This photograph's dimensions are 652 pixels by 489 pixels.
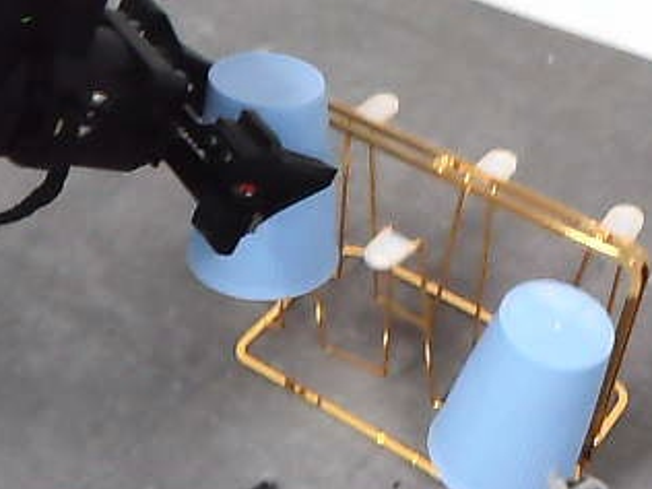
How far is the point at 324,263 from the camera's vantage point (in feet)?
1.688

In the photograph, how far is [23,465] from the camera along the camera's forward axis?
1.775ft

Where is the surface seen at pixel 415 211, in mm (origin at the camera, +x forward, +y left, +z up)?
(697, -67, 25)

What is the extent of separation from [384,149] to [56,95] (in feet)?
0.566

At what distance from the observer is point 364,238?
0.676 m

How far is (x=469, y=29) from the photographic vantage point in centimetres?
87.5

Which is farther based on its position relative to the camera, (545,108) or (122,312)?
(545,108)

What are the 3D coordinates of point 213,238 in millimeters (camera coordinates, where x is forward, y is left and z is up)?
(458, 53, 3)

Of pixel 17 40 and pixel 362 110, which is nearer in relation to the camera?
pixel 17 40

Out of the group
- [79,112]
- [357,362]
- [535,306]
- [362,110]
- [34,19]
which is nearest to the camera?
[34,19]

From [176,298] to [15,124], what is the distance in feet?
0.879

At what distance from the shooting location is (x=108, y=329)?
0.616m

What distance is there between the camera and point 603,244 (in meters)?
0.426

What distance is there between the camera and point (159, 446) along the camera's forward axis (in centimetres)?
54.9

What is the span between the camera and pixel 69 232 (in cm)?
68.2

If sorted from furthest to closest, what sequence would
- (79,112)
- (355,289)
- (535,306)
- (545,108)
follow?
1. (545,108)
2. (355,289)
3. (535,306)
4. (79,112)

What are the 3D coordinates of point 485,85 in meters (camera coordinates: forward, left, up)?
(0.811, -0.139, 0.138)

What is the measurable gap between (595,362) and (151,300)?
0.329 meters

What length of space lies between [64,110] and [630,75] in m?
0.584

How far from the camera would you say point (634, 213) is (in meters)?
0.477

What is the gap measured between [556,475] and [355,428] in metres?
0.145

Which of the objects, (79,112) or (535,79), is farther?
(535,79)

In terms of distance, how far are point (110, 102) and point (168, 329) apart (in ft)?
0.814
